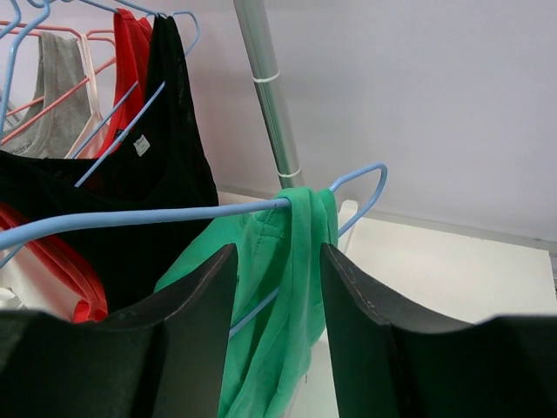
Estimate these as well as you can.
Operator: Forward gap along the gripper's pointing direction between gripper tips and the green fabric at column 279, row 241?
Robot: 1.0 centimetres.
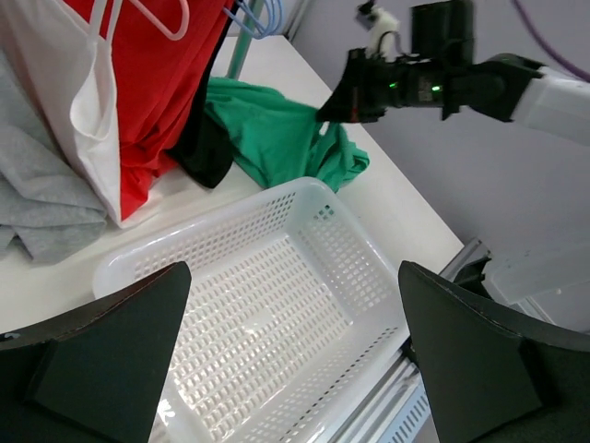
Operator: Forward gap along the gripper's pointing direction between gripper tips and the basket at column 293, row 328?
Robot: 13.3 centimetres.
